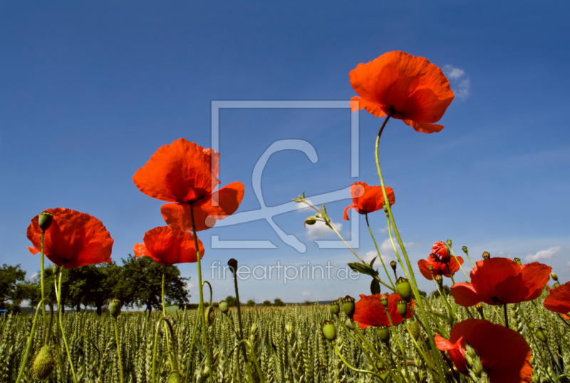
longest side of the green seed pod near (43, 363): 2.3 cm
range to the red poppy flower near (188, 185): 27.8 cm
